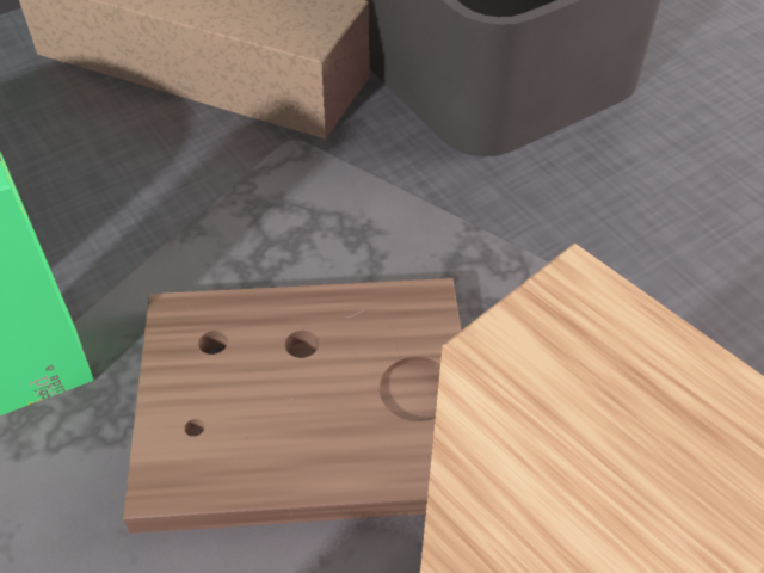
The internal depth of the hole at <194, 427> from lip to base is 5 millimeters.
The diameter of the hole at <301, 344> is 14 millimeters.
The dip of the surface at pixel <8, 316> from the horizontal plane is 90 degrees.
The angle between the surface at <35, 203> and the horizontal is 0 degrees.
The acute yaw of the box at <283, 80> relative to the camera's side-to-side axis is 23 degrees.
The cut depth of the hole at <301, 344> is 9 millimeters.
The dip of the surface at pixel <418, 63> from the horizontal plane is 90 degrees.
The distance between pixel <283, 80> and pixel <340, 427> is 192 millimeters.
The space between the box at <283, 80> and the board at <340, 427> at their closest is 108 millimeters.
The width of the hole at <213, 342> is 12 millimeters.
